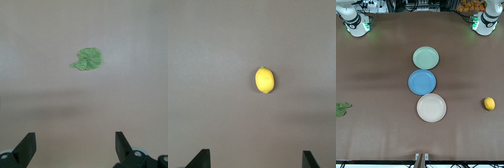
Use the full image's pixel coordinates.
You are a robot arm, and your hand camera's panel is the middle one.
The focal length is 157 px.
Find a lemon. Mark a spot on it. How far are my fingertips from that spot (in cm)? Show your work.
Where the fingertips would meet: at (256, 158), depth ≈ 16.4 cm
Lemon: at (265, 79), depth ≈ 52.3 cm
Ahead = object depth - fingertip depth = 52.3 - 16.4 = 35.9 cm
Right of the fingertips ≈ 0.7 cm
Down from the fingertips ≈ -12.7 cm
Total distance = sqrt(ahead^2 + right^2 + down^2) = sqrt(35.9^2 + 0.7^2 + (-12.7)^2) = 38.1 cm
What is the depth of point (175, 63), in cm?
56.4
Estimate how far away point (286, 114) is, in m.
0.590
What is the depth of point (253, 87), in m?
0.577
